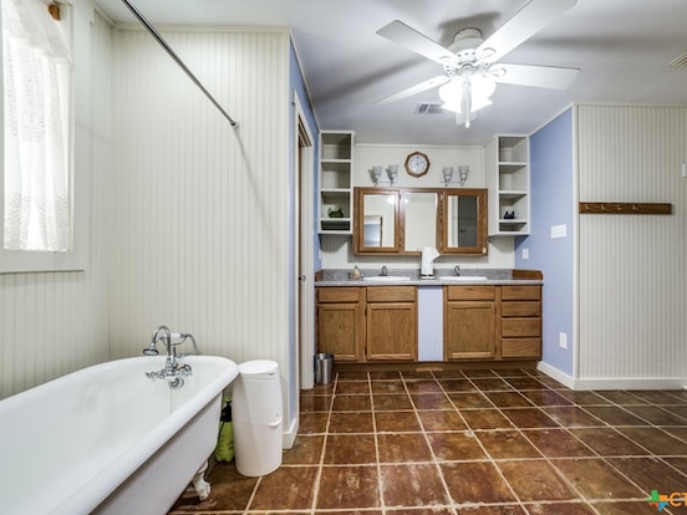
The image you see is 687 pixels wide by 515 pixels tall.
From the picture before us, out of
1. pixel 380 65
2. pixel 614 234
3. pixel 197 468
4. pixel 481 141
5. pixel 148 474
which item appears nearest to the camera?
pixel 148 474

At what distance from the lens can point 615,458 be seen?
157 cm

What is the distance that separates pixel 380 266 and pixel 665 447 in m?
2.53

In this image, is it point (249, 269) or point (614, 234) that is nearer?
point (249, 269)

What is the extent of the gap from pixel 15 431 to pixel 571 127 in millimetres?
3819

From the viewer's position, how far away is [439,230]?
3380 mm

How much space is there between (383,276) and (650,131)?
8.83 ft

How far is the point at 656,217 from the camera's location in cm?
248

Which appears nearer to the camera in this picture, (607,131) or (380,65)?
(380,65)

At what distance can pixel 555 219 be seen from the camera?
2.73m

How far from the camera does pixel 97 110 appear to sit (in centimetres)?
171

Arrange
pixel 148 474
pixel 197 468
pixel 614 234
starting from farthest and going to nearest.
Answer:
pixel 614 234 > pixel 197 468 > pixel 148 474

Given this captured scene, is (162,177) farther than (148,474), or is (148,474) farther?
(162,177)

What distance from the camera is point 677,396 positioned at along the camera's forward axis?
7.60 ft

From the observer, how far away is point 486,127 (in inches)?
118

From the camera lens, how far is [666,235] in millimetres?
2471

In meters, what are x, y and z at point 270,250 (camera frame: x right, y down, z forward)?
(-0.42, -0.04, 1.77)

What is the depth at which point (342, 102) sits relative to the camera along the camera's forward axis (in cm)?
257

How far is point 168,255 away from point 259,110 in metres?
0.99

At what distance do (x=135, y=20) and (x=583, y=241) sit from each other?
3.52 meters

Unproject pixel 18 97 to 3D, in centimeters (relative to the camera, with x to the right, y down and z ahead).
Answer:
(-135, -66, 132)

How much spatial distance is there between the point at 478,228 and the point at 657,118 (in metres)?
1.69

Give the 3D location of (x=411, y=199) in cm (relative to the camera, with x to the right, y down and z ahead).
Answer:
(78, -66, 341)
